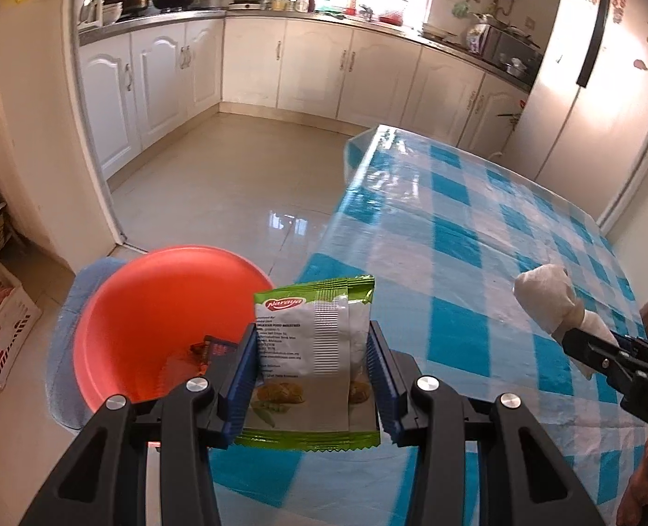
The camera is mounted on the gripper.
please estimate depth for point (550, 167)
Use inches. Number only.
32.2

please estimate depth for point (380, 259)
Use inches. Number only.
9.1

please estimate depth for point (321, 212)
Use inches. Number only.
48.2

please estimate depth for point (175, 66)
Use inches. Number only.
43.2

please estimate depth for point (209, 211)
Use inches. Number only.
43.3

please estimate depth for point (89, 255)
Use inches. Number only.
29.7

